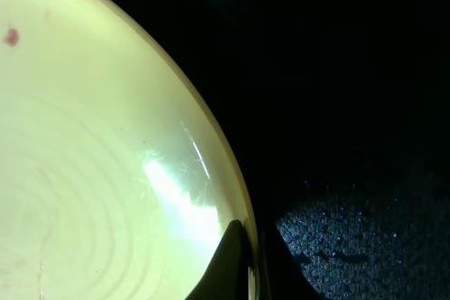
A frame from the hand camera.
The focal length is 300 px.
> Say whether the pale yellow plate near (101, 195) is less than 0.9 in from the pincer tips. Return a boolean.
False
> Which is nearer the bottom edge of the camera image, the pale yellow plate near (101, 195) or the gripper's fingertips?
The gripper's fingertips
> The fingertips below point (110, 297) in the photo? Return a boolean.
False
